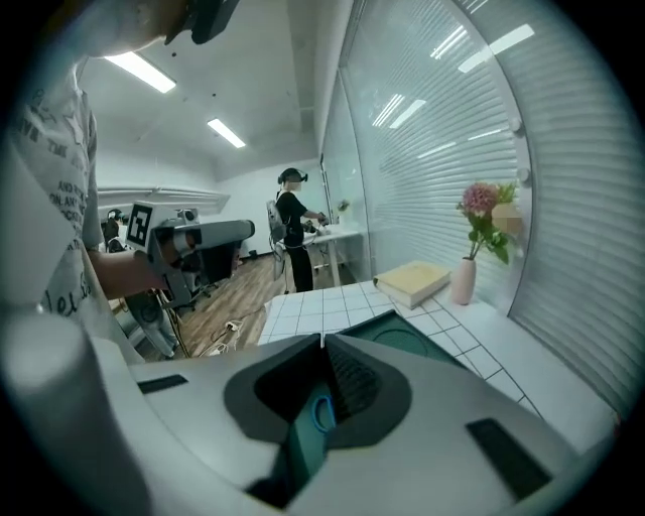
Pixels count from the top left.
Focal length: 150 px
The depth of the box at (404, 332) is 23.1 centimeters.
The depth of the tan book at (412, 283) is 40.3 centimeters.
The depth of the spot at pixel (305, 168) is 415.2 centimeters.
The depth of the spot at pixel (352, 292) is 51.0 centimeters.
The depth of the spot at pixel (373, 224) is 118.1 centimeters.
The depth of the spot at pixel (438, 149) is 38.0 centimeters.
